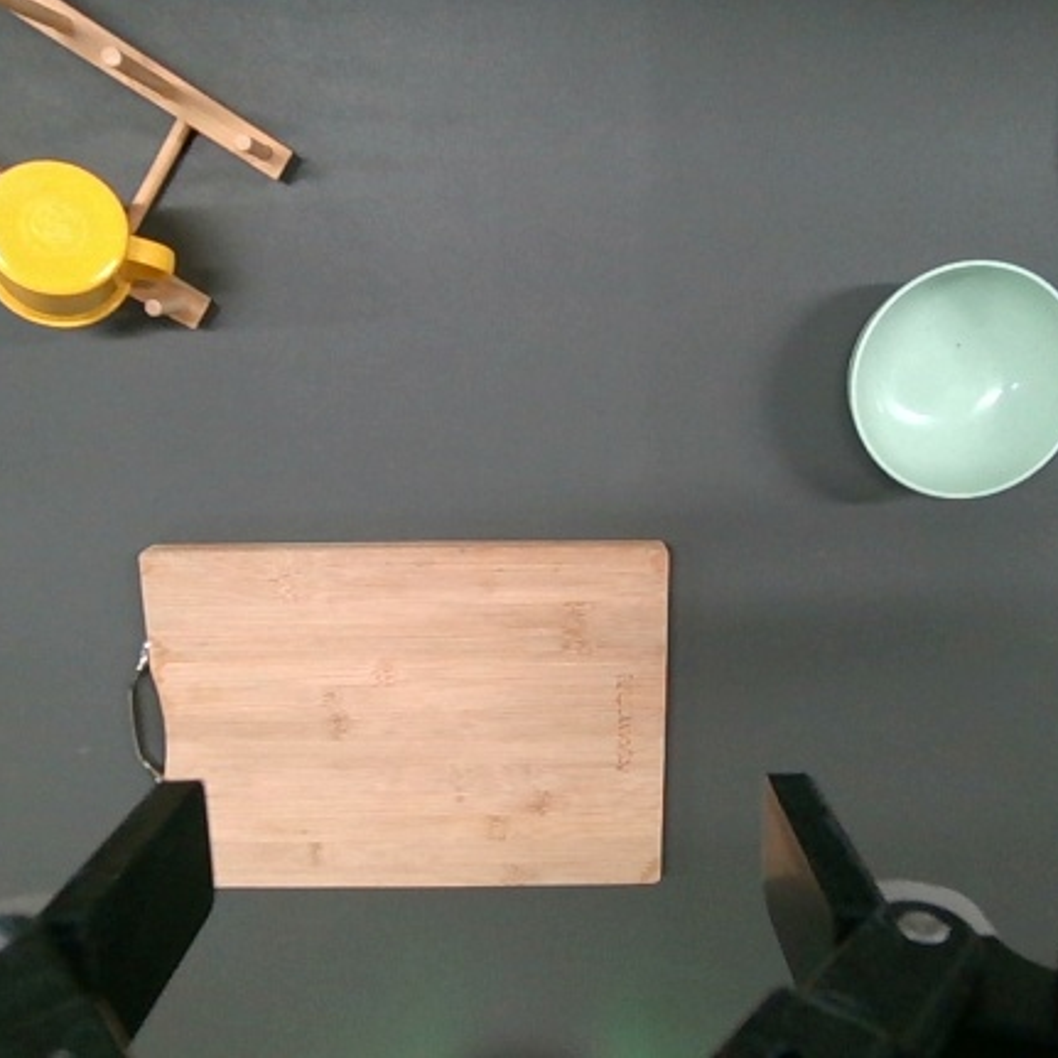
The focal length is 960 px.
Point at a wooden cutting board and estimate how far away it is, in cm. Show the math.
Position in the image: (391, 713)
Opposite edges: (162, 716), (662, 712)
Apparent size = sqrt((662 - 162)**2 + (716 - 712)**2) = 500 px
True size ~ 32.5 cm
Depth = focal length * true size / apparent size = 960 * 32.5 / 500 = 62.4 cm
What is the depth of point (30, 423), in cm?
58.6
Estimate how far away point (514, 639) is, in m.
0.605
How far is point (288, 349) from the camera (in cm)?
57.8
